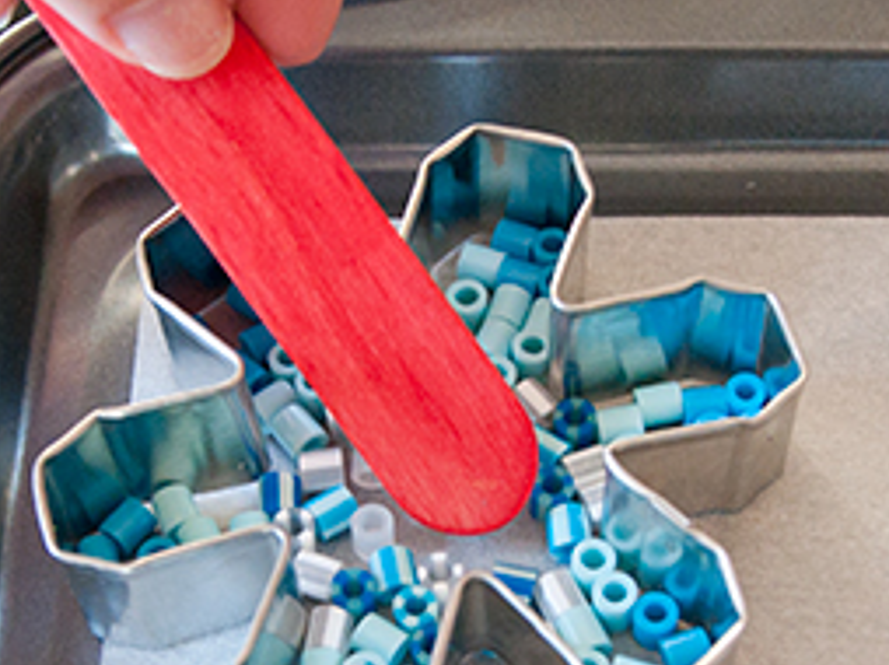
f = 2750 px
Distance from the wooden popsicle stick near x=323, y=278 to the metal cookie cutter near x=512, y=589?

I'd say 1.5 inches.

